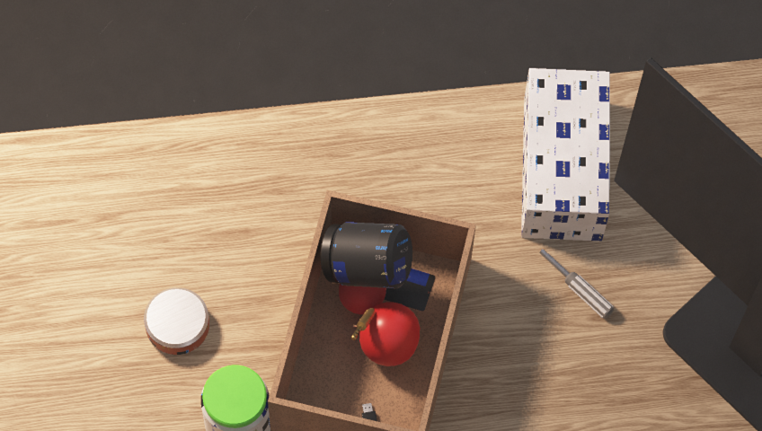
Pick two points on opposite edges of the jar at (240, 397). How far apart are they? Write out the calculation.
True size ≈ 8.3 cm
Edge pixels: (201, 397), (268, 397)
Size in pixels = 268 - 201 = 67 px
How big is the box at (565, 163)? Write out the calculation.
True size ≈ 22.8 cm
Edge pixels: (564, 239), (568, 70)
Size in pixels = sqrt((568 - 564)^2 + (239 - 70)^2) = 169 px
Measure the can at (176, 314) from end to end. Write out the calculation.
True size ≈ 8.9 cm
Edge pixels: (176, 287), (176, 354)
Size in pixels = 354 - 287 = 67 px
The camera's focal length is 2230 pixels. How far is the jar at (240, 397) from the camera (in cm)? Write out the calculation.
Depth = focal length * true size / size in pixels = 2230 * 8.3 / 67 = 276.3 cm
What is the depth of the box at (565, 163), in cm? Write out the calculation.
Depth = focal length * true size / size in pixels = 2230 * 22.8 / 169 = 300.9 cm
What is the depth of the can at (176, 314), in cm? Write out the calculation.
Depth = focal length * true size / size in pixels = 2230 * 8.9 / 67 = 296.2 cm
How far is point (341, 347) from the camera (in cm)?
295.1
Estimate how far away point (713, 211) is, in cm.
276.8
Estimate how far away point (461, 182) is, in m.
3.052
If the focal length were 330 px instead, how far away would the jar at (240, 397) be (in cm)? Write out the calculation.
Depth = focal length * true size / size in pixels = 330 * 8.3 / 67 = 40.9 cm
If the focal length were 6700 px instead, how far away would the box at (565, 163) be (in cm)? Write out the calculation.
Depth = focal length * true size / size in pixels = 6700 * 22.8 / 169 = 903.9 cm
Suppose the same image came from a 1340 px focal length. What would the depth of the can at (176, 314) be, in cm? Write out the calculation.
Depth = focal length * true size / size in pixels = 1340 * 8.9 / 67 = 178.0 cm
